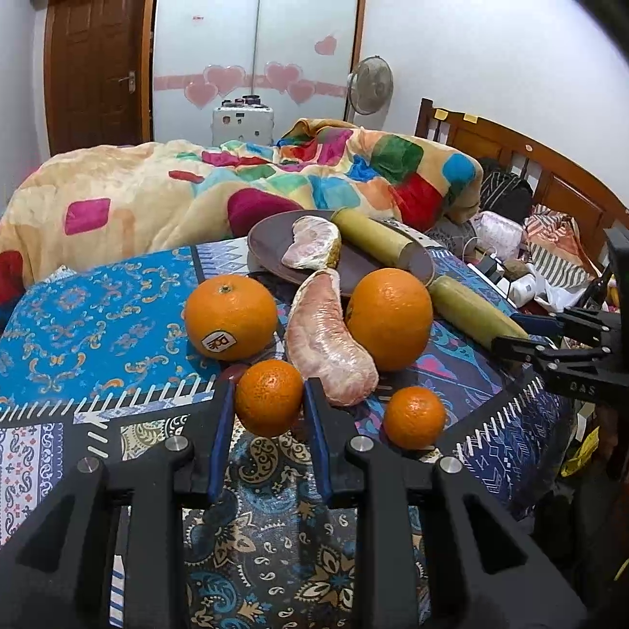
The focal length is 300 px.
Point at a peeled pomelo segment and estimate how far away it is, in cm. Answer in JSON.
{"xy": [321, 348], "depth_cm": 17.6}
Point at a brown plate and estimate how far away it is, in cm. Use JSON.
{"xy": [270, 236], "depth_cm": 31.6}
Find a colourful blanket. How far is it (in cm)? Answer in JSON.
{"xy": [96, 206], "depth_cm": 46.0}
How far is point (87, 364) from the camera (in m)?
0.187
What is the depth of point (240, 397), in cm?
11.4
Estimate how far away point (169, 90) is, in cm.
145.8
